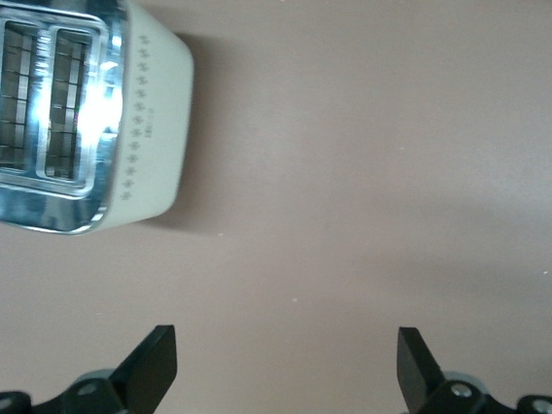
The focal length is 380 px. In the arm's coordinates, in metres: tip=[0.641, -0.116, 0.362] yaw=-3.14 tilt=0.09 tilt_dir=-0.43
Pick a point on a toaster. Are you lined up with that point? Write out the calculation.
Toaster: pixel (94, 82)
Spot straight below the gripper: (323, 239)
Error right in the picture ≈ -0.202 m
Error up in the picture ≈ 0.172 m
Picture right, in the arm's axes = (cos(yaw), sin(yaw)) = (cos(-3.14), sin(-3.14)) = (-1.000, -0.002)
Picture up, in the arm's axes = (-sin(yaw), cos(yaw)) = (0.002, -1.000)
Move = error right · picture right + error up · picture up = -0.202 · (-1.000, -0.002) + 0.172 · (0.002, -1.000) = (0.202, -0.172) m
Goal = tip + move = (0.641, -0.116) + (0.202, -0.172) = (0.843, -0.288) m
Length of the move = √(0.202² + (-0.172)²) = 0.265 m
Lined up (within 0.02 m)? 0.265 ≥ 0.02, so no
